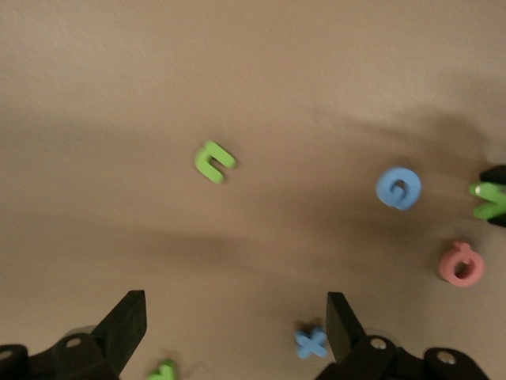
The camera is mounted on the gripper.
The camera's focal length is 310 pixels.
How far must the jaws travel forward to reach the level of the pink round letter?
[A] 6 inches
[B] 1 inch
[C] 4 inches
[D] 2 inches
C

How far to the side of the end effector does the pink round letter lie?
[A] 7 inches to the right
[B] 7 inches to the left
A

